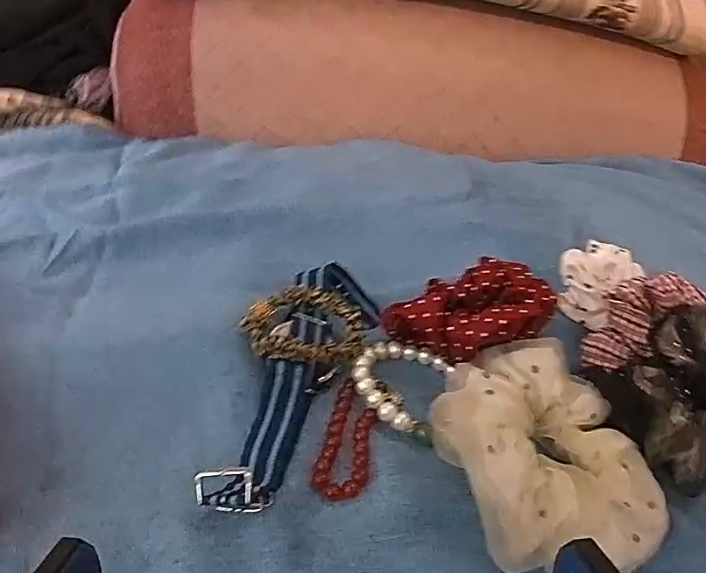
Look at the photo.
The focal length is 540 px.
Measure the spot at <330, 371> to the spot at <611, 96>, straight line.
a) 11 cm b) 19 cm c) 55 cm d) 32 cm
c)
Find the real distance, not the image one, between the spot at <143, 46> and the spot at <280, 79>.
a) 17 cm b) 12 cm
a)
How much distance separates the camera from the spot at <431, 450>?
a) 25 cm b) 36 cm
a)
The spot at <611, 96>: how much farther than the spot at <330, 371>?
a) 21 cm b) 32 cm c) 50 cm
b)
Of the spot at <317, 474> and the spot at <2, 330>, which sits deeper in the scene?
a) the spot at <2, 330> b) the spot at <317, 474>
a)
